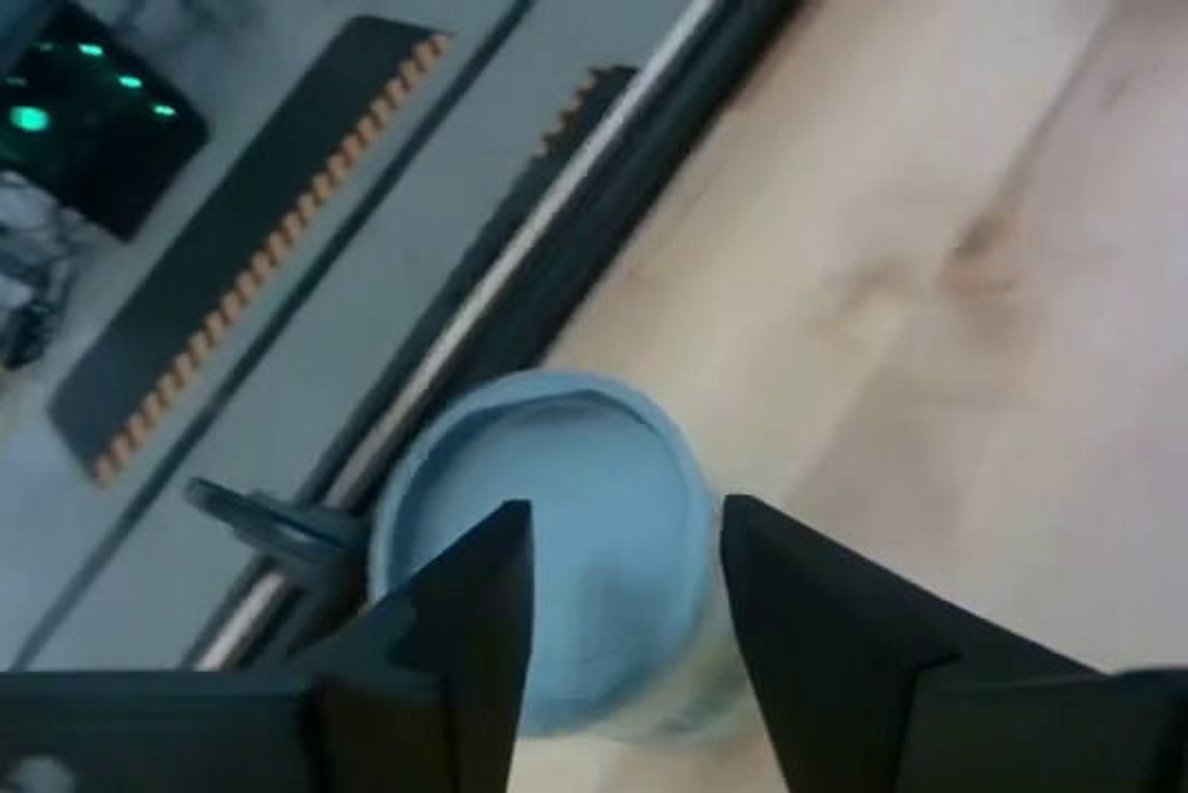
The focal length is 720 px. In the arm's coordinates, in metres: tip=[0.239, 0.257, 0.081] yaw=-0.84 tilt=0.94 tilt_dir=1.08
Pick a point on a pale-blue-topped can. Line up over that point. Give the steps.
Pale-blue-topped can: at (550, 542)
Spot straight below the gripper: (654, 556)
Offset right in the picture ≈ -0.021 m
Offset up in the picture ≈ 0.005 m
Picture right, in the arm's axes = (cos(yaw), sin(yaw)) = (cos(-0.84), sin(-0.84)) = (0.667, -0.745)
Picture up, in the arm's axes = (-sin(yaw), cos(yaw)) = (0.745, 0.667)
Move = offset right · picture right + offset up · picture up = -0.021 · (0.667, -0.745) + 0.005 · (0.745, 0.667) = (-0.010, 0.019) m
New position = tip + move = (0.239, 0.257) + (-0.010, 0.019) = (0.229, 0.276) m
Distance to move = √((-0.010)² + 0.019²) = 0.021 m
Lined up before moving (within 0.02 m)? 0.021 ≥ 0.02, so no
